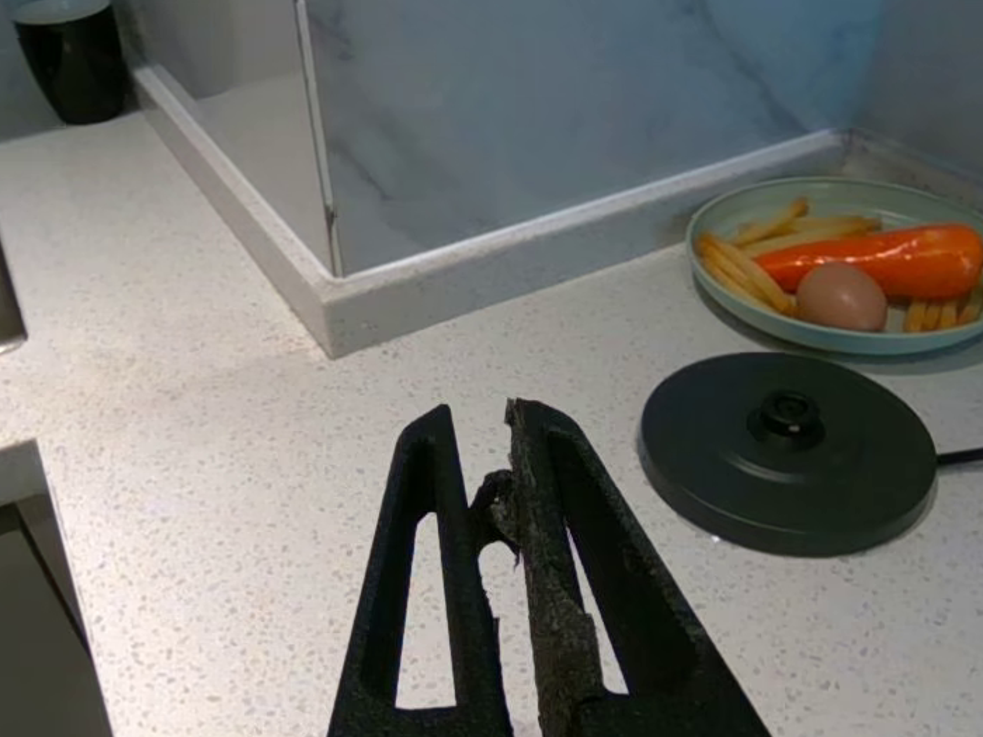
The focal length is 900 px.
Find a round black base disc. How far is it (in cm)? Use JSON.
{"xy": [785, 455], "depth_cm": 42.0}
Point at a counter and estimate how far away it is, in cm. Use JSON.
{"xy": [229, 368], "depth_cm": 53.7}
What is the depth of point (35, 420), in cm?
51.2
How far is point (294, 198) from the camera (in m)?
0.54
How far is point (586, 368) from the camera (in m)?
0.51
